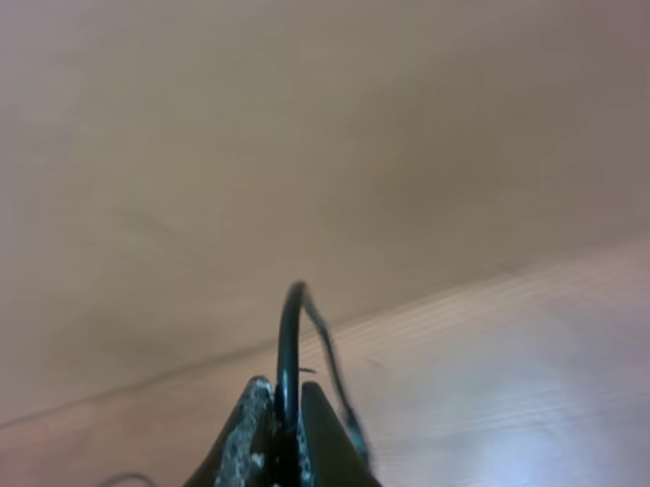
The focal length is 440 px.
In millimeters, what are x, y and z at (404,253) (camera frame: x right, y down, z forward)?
(86, 11, 488)

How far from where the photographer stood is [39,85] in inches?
10.86

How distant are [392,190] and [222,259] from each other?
186mm

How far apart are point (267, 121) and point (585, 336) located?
39.5cm

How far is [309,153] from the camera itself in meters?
0.36

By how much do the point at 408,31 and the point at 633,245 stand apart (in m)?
0.38

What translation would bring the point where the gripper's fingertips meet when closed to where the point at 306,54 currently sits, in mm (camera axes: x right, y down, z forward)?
(-6, -158, 192)

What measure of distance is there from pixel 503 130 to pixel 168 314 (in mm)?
413

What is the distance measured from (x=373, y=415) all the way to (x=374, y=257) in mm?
187

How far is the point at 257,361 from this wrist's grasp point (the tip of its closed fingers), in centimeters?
54.3

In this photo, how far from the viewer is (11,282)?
1.429 feet

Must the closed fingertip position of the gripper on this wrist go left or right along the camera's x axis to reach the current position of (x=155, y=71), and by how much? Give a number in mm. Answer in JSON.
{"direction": "left", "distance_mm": 105}

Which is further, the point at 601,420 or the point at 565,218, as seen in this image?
the point at 565,218

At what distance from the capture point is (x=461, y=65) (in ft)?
1.02

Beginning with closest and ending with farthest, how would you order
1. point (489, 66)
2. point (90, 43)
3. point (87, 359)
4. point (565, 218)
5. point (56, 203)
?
1. point (90, 43)
2. point (489, 66)
3. point (56, 203)
4. point (565, 218)
5. point (87, 359)

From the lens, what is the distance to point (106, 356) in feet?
1.94

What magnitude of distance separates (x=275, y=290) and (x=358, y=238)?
123 mm

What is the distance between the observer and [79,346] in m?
0.56

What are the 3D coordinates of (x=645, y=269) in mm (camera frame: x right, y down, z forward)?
(338, 28, 484)

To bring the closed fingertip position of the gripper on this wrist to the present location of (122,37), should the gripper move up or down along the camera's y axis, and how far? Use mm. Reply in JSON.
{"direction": "up", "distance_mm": 161}

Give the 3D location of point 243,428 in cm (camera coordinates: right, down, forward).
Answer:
(-1.3, 2.9, 6.9)

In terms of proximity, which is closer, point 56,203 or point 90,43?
point 90,43

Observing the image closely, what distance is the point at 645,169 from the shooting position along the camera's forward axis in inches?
16.90

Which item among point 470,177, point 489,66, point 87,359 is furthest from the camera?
point 87,359

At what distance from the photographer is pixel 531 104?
0.35 meters

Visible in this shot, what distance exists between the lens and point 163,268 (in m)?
0.45

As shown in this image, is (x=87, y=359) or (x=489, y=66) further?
(x=87, y=359)
